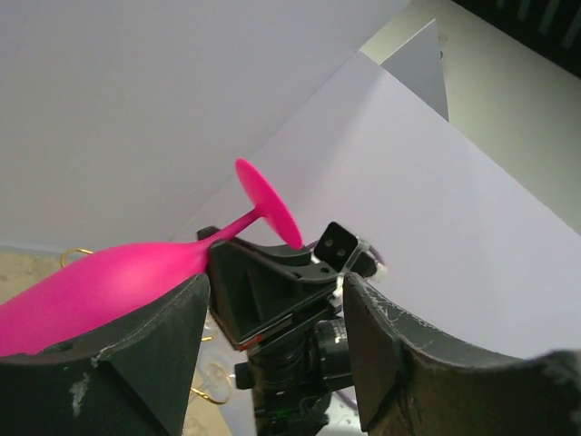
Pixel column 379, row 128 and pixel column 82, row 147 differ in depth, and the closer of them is pixel column 82, row 147.
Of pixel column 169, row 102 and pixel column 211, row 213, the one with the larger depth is pixel column 211, row 213.
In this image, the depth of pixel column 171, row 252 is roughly 20.6 cm.
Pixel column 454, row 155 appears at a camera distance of 85.7 cm.
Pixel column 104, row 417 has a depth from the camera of 6.5 cm.
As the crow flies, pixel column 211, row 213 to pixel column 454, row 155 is 69.9 cm.
